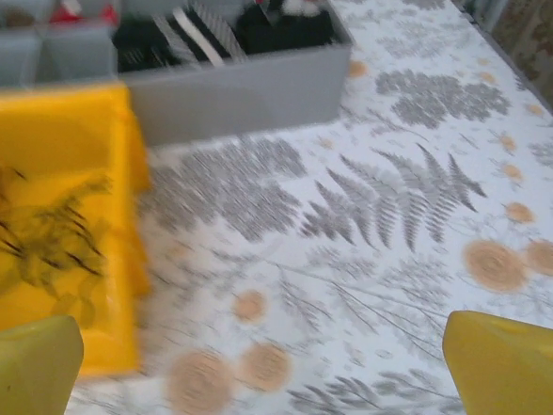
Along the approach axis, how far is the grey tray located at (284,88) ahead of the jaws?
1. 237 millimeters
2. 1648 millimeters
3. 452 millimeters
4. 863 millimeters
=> 1
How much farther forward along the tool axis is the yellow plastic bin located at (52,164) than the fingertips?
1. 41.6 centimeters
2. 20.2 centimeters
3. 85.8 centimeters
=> 2
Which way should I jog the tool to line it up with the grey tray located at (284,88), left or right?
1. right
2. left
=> 1
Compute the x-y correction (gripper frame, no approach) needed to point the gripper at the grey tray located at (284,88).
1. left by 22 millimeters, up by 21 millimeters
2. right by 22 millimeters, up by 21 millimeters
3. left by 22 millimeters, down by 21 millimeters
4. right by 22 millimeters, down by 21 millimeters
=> 2
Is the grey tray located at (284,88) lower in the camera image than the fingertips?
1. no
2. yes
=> 1
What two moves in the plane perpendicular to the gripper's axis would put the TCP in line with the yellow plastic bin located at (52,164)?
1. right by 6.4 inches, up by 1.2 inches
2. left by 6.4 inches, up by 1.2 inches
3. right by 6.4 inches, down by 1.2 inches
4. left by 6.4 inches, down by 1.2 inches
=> 4
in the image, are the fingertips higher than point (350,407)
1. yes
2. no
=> 1
